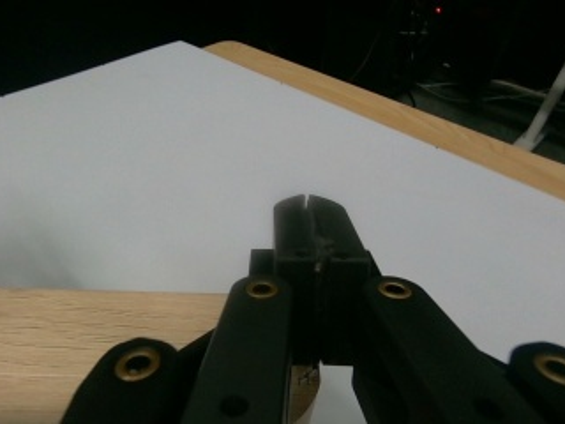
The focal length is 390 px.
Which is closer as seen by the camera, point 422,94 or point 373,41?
point 373,41

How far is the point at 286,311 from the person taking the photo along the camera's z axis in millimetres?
65

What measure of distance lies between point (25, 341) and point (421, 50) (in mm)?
1896

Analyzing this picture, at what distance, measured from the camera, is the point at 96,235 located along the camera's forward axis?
0.896ft

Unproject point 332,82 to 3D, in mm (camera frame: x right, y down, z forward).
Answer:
(68, -177, 527)

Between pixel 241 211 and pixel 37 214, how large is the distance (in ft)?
0.511

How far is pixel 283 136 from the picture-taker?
0.381 meters

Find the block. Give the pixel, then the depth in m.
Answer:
(27, 345), 0.099 m

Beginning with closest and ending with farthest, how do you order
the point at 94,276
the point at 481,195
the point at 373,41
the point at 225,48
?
the point at 94,276, the point at 481,195, the point at 225,48, the point at 373,41

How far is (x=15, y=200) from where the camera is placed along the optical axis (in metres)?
0.296

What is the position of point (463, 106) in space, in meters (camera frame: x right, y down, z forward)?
(0.814, -0.474, 1.755)

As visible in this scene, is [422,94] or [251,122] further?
[422,94]

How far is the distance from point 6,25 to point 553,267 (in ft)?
2.989

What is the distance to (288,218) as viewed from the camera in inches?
3.76

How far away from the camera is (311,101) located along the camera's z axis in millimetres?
438

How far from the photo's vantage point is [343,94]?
1.643 ft

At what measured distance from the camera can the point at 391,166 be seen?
0.352m
